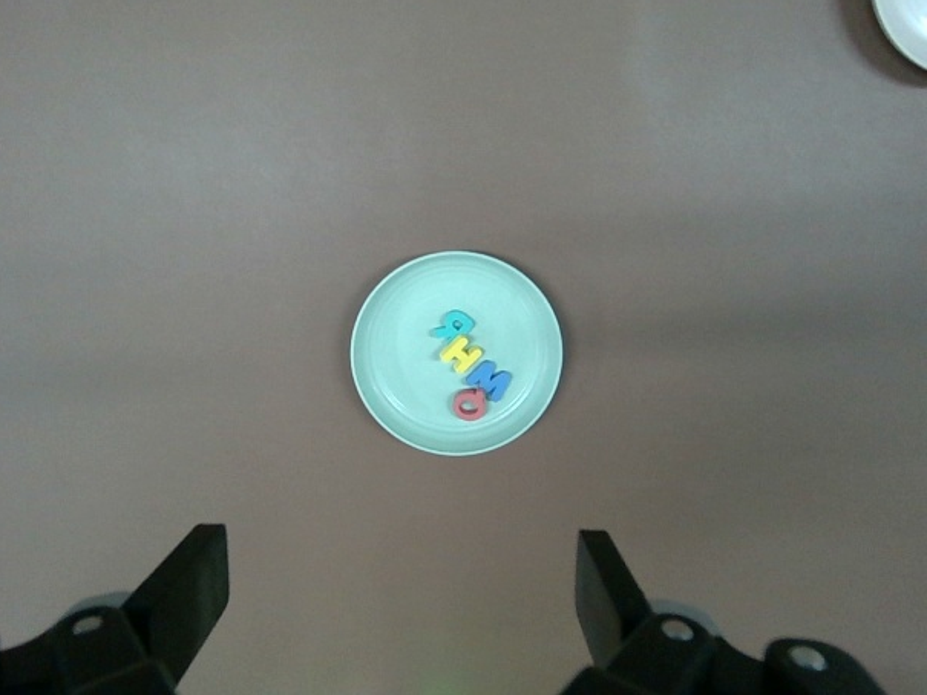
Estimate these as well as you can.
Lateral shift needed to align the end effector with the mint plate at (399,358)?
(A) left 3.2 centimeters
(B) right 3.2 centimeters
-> (A)
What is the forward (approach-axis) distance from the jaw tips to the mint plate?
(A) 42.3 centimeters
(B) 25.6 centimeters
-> (A)
